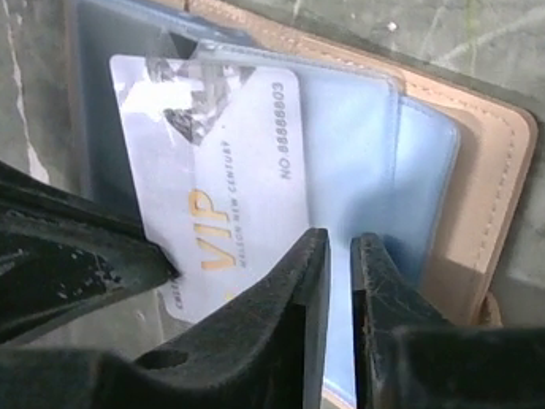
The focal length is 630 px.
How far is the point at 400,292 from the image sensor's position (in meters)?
0.100

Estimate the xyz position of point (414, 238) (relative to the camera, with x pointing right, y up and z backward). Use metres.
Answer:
(0.032, -0.008, -0.139)

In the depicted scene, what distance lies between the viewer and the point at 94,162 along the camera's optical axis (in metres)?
0.220

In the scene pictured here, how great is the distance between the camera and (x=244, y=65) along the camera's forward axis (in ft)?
0.491

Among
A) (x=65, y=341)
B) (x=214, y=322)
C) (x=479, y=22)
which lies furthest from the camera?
(x=65, y=341)

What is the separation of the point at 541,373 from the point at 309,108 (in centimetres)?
11.7

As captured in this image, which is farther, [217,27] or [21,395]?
[217,27]

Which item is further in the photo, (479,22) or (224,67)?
(224,67)

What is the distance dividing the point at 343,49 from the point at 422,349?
4.45 inches

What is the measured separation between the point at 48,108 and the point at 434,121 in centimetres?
17.2

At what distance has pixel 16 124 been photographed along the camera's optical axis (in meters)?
0.274

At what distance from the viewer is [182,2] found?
0.566ft

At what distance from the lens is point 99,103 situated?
20.9 centimetres

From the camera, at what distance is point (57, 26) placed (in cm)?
22.5

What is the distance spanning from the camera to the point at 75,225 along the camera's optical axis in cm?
18.3

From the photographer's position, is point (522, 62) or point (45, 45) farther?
point (45, 45)

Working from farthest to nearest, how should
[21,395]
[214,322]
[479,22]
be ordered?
[479,22], [214,322], [21,395]

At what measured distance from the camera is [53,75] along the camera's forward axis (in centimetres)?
23.9

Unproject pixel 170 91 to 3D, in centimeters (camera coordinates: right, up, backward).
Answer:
(-2.6, 3.0, -16.5)

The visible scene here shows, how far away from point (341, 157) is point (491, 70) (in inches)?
1.63

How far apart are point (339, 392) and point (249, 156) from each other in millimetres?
73

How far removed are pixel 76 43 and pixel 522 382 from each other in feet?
0.678

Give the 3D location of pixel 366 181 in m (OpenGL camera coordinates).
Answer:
(0.022, 0.005, -0.143)
